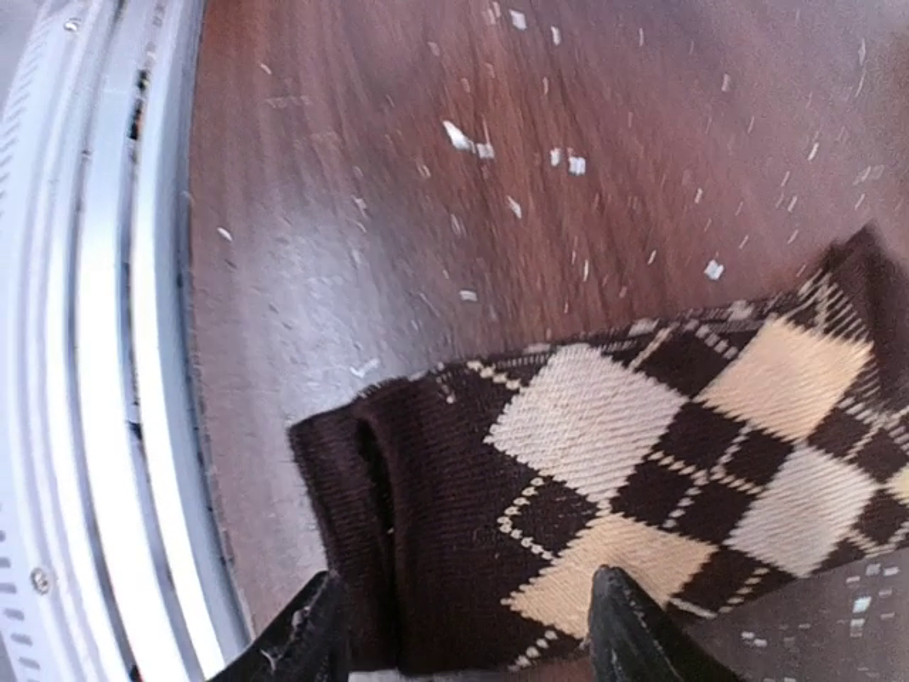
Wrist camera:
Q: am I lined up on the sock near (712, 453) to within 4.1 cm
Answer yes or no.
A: No.
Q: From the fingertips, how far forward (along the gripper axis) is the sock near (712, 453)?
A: 24 mm.
